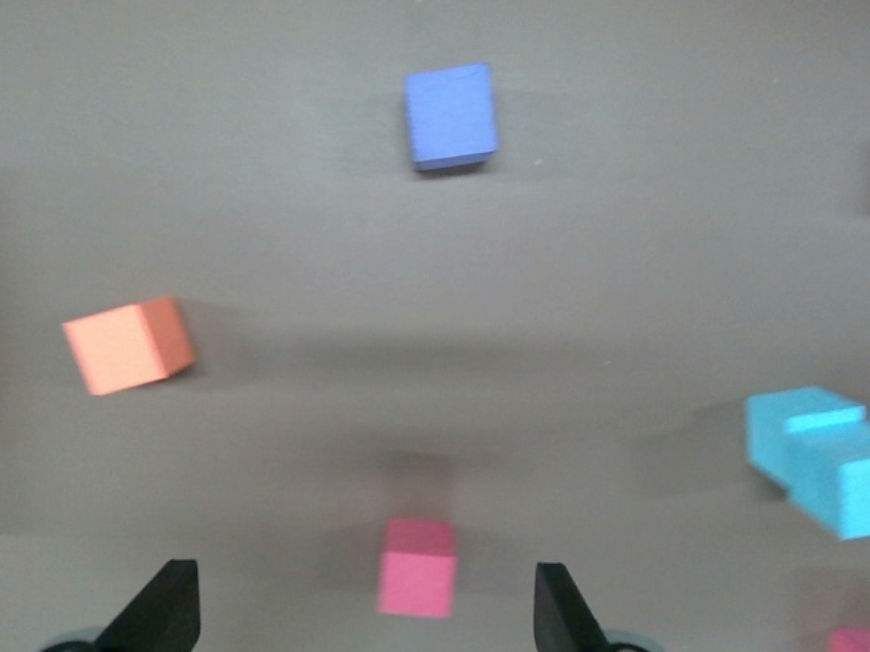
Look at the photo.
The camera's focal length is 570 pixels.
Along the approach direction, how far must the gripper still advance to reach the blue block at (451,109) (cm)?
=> 24.8cm.
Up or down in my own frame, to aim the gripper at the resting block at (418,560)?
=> Down.
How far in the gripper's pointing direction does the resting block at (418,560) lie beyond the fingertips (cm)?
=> 30.0cm.
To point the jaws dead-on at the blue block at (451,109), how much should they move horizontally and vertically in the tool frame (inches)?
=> Right by 1.6in; up by 8.4in.
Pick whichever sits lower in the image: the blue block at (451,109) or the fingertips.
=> The fingertips.
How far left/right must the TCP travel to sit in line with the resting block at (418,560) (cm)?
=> Right by 2.1cm.
